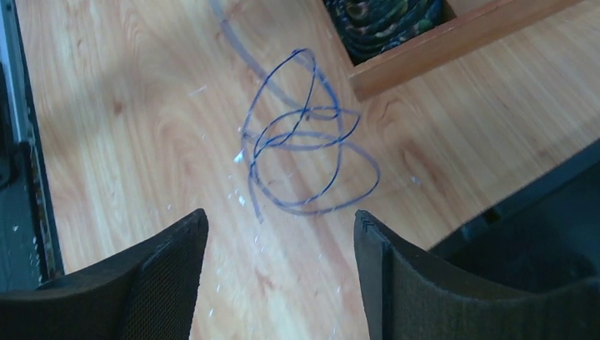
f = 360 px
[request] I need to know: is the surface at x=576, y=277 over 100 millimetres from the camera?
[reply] yes
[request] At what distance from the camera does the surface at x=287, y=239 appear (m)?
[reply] Estimated at 0.305 metres.
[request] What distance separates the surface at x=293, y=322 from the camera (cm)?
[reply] Roughly 28.6 centimetres from the viewpoint.
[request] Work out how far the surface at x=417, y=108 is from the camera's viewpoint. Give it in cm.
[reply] About 30.0 centimetres from the camera.
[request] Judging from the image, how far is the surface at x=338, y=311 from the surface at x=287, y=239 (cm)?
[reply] About 7.1 centimetres, straight-line.
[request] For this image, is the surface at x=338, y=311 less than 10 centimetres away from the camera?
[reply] no
